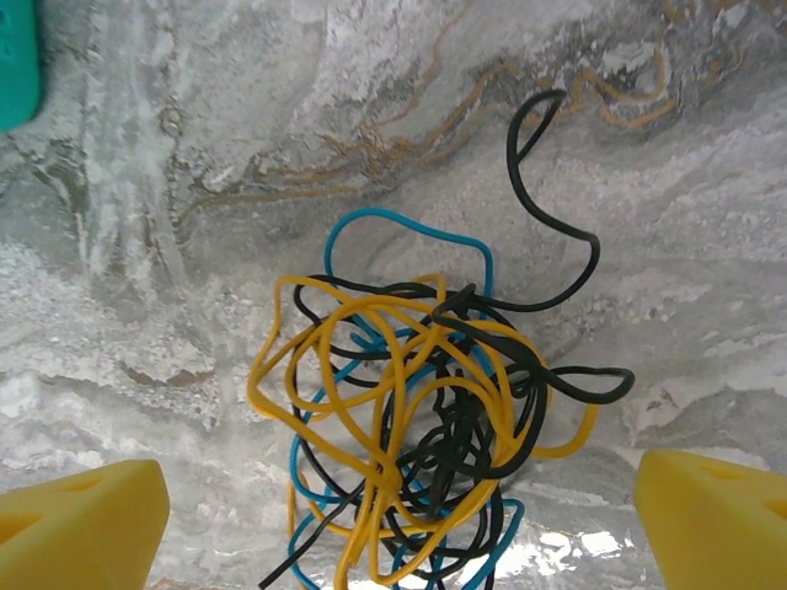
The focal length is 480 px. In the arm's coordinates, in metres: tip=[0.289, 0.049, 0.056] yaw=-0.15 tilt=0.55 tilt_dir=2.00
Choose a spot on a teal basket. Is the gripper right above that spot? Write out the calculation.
Teal basket: at (20, 74)
Where the gripper would land: (439, 434)
Offset right in the image ≈ -0.141 m
Offset up in the image ≈ 0.114 m
Image right, in the arm's axes = (cos(yaw), sin(yaw)) = (cos(-0.15), sin(-0.15)) = (0.989, -0.149)
Image up, in the arm's axes = (-sin(yaw), cos(yaw)) = (0.149, 0.989)
Move = offset right × image right + offset up × image up = -0.141 × (0.989, -0.149) + 0.114 × (0.149, 0.989) = (-0.122, 0.134) m
Target = tip + move = (0.289, 0.049) + (-0.122, 0.134) = (0.167, 0.183) m
Length of the move = √((-0.122)² + 0.134²) = 0.181 m
Lined up (within 0.02 m)? 0.181 ≥ 0.02, so no
